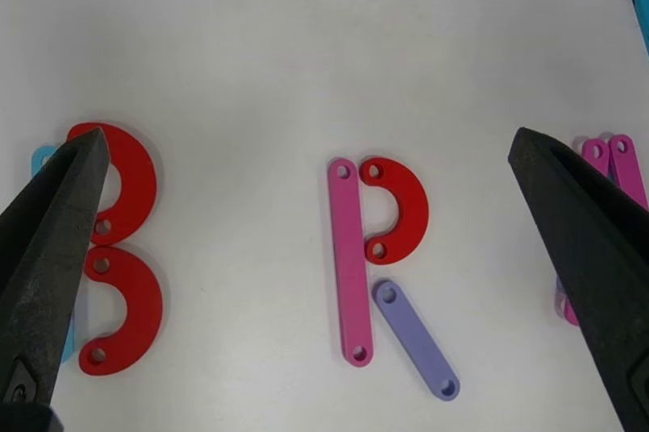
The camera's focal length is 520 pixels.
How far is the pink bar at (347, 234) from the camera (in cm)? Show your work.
True span ~ 13.2 cm
Edge pixels: (341, 158), (358, 366)
Apparent span = sqrt((358 - 341)**2 + (366 - 158)**2) = 209 px
Distance from the camera = focal length * true span / apparent span = 520 * 13.2 / 209 = 32.8 cm
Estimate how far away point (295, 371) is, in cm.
32.0
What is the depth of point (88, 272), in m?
0.299
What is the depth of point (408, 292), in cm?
34.0
